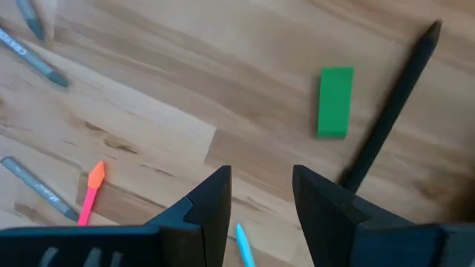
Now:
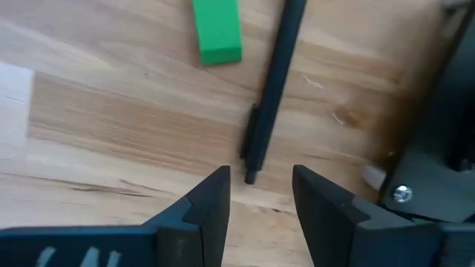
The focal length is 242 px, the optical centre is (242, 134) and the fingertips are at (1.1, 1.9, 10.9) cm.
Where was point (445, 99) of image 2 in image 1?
out of view
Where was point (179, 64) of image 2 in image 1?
[301, 135]
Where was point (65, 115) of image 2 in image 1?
[227, 154]
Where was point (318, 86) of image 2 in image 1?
[402, 162]
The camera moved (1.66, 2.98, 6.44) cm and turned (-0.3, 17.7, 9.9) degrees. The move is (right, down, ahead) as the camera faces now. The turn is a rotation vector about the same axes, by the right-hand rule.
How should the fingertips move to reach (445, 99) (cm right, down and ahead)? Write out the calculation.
Match in image 1: out of view, so can't triangulate
Depth by eye ≈ 11.8 cm
Right of the camera ≈ 10.1 cm
Down from the camera ≈ -1.7 cm
From the fingertips = (right, down, depth) − fingertips = (10.1, -1.7, 11.8) − (1.1, 1.9, 10.9) = (9.0, -3.6, 0.9) cm
Between the fingers? no
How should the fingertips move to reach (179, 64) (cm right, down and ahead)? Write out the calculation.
Match in image 1: (301, 135)
Lens distortion: small
With the camera's turn undone = (301, 135) rotated by (0.3, -17.7, -9.9) degrees = (225, 130)
Disparity in y = 130 − 64 = 66 px
Pixels from centre = 130 − 134 = -4 px
Depth = (focal length × move down − pixels from centre × move ahead) ÷ disparity = (242 × 2.98 − (-4) × 6.44) ÷ 66 = (721.16 − (-25.76)) ÷ 66 = 746.92 ÷ 66 = 11.3 cm
Right of the camera = (x − centre x) × depth ÷ focal length = (179 − 242) × 11.3 ÷ 242 = -2.9 cm
Down from the camera = (y − centre y) × depth ÷ focal length = (64 − 134) × 11.3 ÷ 242 = -3.3 cm
From the fingertips = (right, down, depth) − fingertips = (-2.9, -3.3, 11.3) − (1.1, 1.9, 10.9) = (-4.0, -5.2, 0.4) cm
Between the fingers? no
